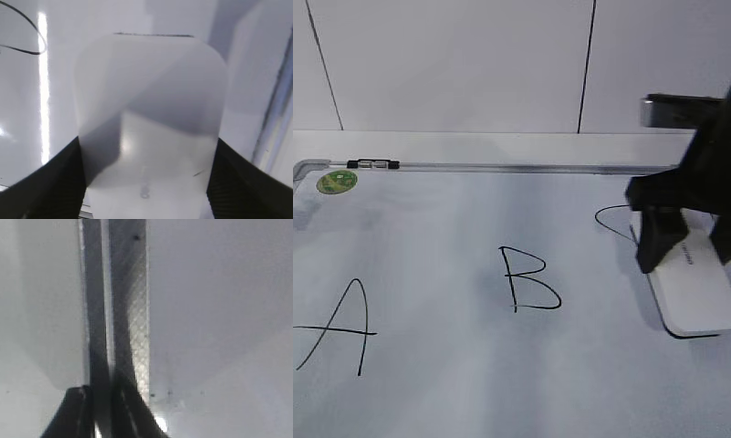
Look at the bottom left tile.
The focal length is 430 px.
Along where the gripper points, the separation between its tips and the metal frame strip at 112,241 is 0.013 m.
